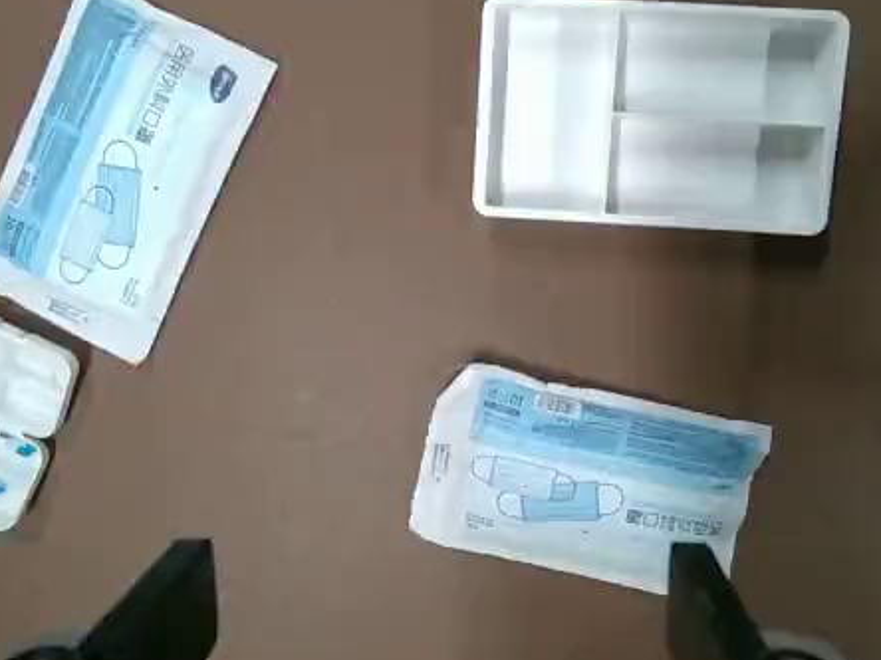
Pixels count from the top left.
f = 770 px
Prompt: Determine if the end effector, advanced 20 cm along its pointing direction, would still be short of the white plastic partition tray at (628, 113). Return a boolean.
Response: true

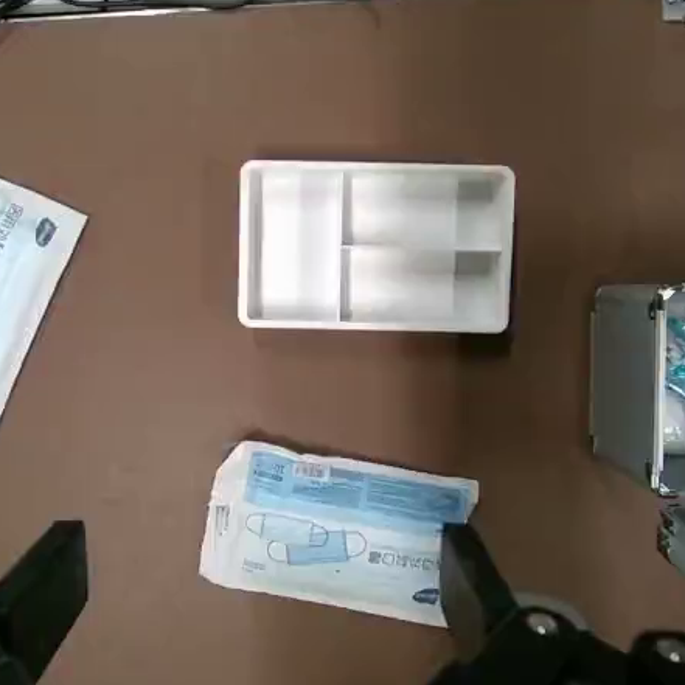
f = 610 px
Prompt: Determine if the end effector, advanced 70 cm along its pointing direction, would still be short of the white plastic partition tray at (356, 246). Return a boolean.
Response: false

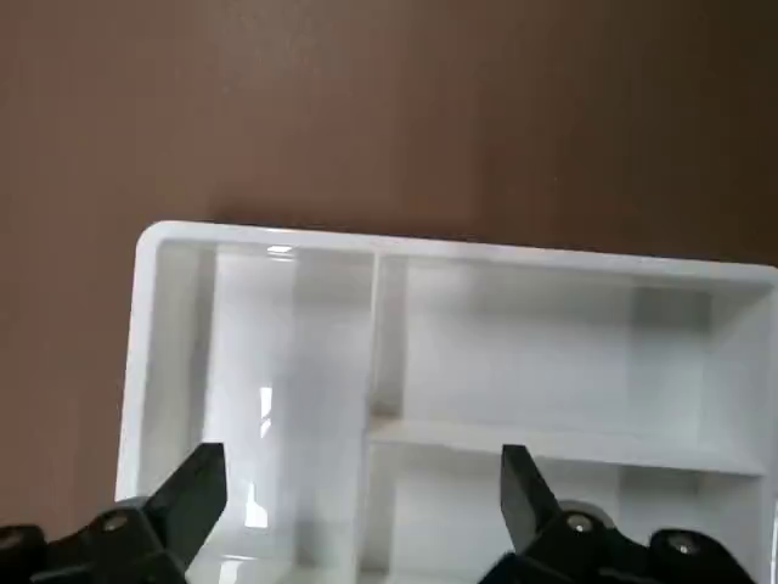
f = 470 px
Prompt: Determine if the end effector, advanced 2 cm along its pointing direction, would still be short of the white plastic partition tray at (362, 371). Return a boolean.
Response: true

